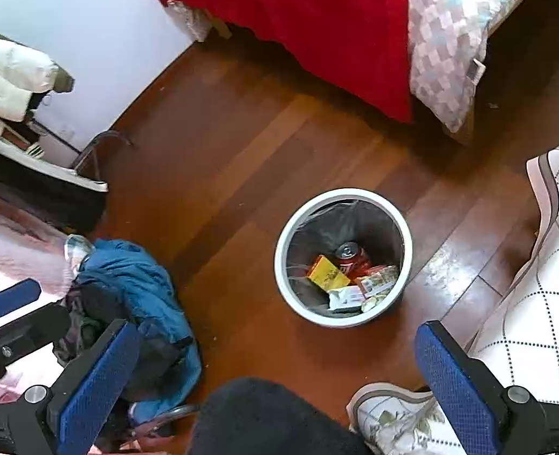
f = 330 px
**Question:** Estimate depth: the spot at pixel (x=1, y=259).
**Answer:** approx. 20.8 inches

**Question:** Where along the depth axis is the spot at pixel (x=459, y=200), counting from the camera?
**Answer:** approx. 29.6 inches

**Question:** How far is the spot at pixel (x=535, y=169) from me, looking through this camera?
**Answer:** approx. 16.9 inches

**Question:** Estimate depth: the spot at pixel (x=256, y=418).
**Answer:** approx. 11.9 inches

